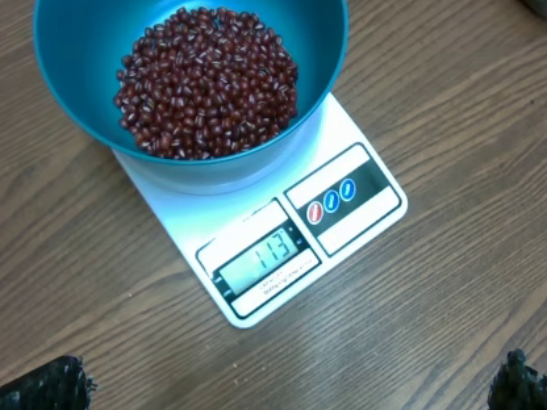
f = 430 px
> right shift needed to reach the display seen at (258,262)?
No.
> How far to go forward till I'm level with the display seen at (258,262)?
18.3 cm along the approach axis.
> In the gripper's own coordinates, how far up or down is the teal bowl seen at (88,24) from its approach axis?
In the tool frame, the vertical correction needed to align with the teal bowl seen at (88,24) is 7.2 cm up.
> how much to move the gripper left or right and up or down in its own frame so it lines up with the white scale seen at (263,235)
The gripper should go 2.2 cm to the left and 6.0 cm down.
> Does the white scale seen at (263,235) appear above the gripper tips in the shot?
Yes.
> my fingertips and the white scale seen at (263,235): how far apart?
roughly 20.2 cm
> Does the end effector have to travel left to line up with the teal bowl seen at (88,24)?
Yes.
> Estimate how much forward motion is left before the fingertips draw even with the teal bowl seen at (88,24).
About 21.8 cm along the axis.
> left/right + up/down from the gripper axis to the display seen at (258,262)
To center the display seen at (258,262) on the tool axis, the gripper moves 2.6 cm to the left and 7.6 cm down.
